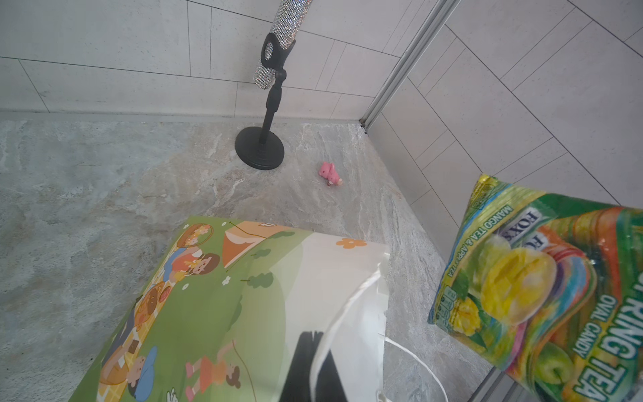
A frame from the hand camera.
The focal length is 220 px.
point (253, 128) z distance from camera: 53.8 centimeters
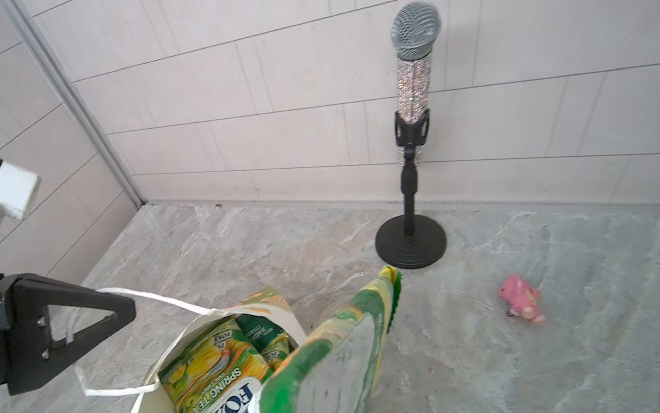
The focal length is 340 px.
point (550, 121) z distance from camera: 59.1 centimeters
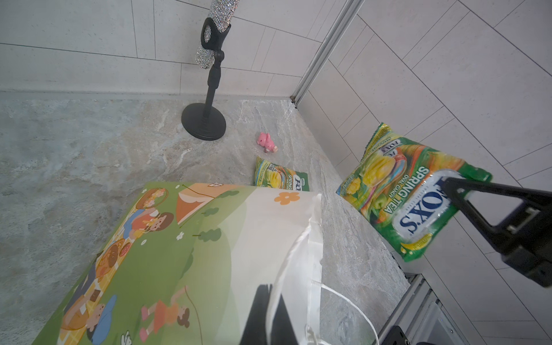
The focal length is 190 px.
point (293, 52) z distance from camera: 62.6 centimeters
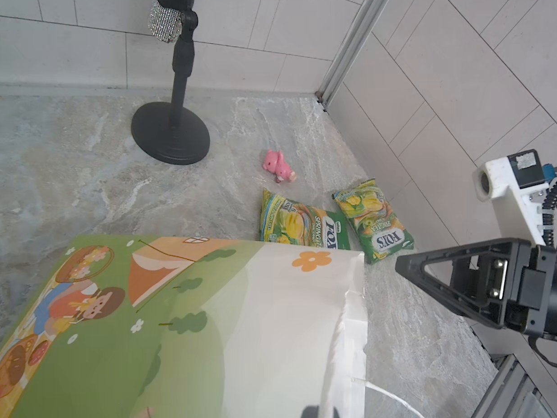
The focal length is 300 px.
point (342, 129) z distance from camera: 80.8 centimeters
